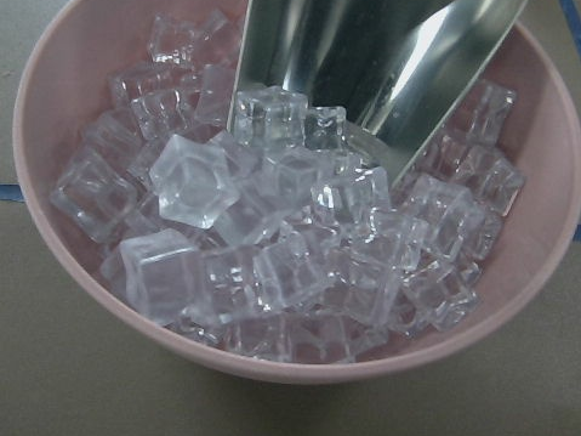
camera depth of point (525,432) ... 251 millimeters
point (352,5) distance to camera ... 229 millimeters
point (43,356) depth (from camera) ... 243 millimeters
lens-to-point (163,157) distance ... 224 millimeters
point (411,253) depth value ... 218 millimeters
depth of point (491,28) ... 218 millimeters
